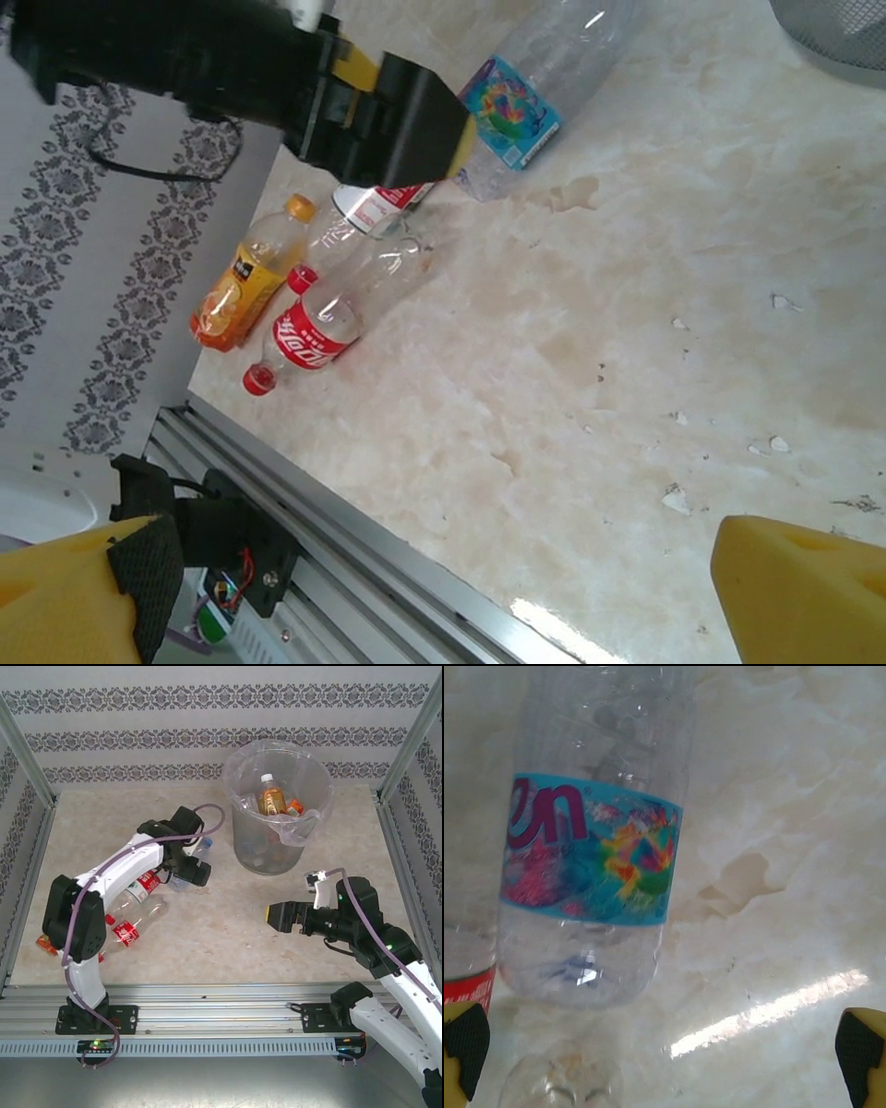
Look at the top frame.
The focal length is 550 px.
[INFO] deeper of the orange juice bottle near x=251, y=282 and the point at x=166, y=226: The point at x=166, y=226
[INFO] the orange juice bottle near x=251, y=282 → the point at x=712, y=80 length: 18 in
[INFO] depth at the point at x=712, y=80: 13 in
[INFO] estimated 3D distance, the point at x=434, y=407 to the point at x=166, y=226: 21 in
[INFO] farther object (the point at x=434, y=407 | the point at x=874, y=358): The point at x=434, y=407
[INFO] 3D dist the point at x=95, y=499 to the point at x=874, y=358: 20 in
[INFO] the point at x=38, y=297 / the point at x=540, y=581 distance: 26 in
